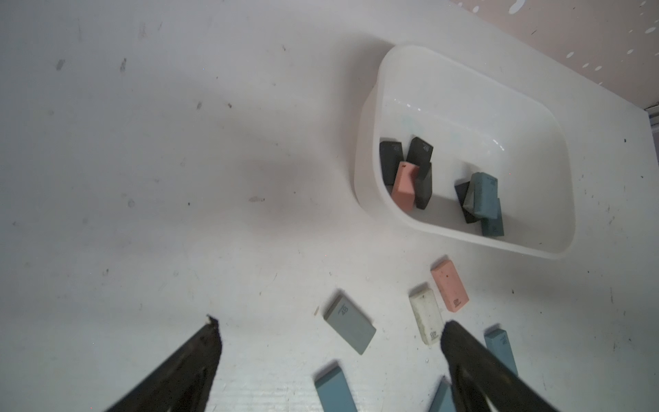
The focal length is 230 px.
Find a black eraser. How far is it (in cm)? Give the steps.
Position in the image: (392, 158)
Opposite edges: (390, 141), (394, 182)
Apparent span = sqrt((394 - 390)^2 + (182 - 141)^2) = 41 px
Real span ≈ 4.2 cm
Distance from the camera = focal length * real span / apparent span = 230 * 4.2 / 41 = 23.6 cm
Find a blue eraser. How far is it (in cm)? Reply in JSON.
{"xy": [333, 388], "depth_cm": 19.0}
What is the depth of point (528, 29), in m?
0.406
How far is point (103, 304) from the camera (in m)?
0.162
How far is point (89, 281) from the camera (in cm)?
16.2
